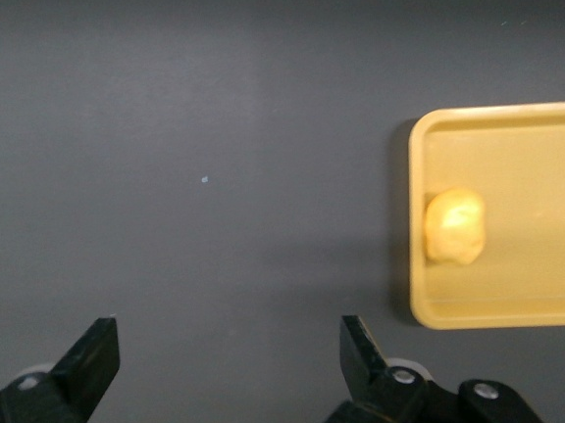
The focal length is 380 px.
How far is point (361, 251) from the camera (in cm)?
48.3
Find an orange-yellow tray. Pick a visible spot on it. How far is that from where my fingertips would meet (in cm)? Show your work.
Where the fingertips would meet: at (230, 341), depth ≈ 16.4 cm
Orange-yellow tray: at (502, 152), depth ≈ 46.3 cm
Ahead = object depth − fingertip depth = 46.3 − 16.4 = 29.9 cm
Right of the fingertips ≈ 31.5 cm
Down from the fingertips ≈ -11.9 cm
Straight-line distance = √(ahead² + right² + down²) = √(29.9² + 31.5² + (-11.9)²) = 45.0 cm
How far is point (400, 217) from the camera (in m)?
0.48
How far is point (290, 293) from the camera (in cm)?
49.1
